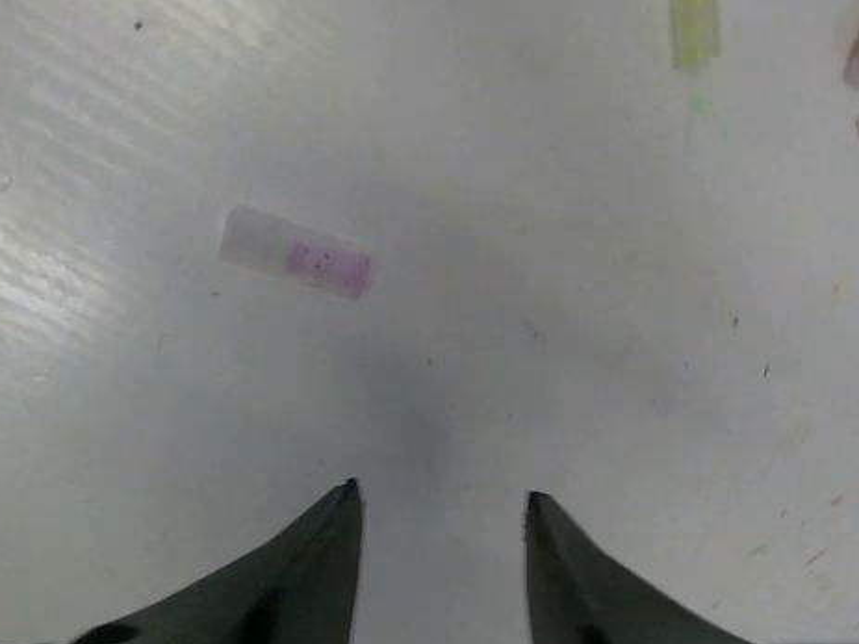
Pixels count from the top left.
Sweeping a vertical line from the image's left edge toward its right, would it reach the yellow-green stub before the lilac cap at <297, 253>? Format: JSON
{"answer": "no"}

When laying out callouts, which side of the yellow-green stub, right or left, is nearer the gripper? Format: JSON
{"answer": "left"}

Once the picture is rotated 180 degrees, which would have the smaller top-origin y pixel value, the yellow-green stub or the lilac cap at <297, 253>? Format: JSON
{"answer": "the lilac cap"}

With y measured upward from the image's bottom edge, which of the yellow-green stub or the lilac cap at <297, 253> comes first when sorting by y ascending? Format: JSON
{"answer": "the lilac cap"}

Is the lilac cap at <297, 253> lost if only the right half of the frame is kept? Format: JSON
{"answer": "yes"}

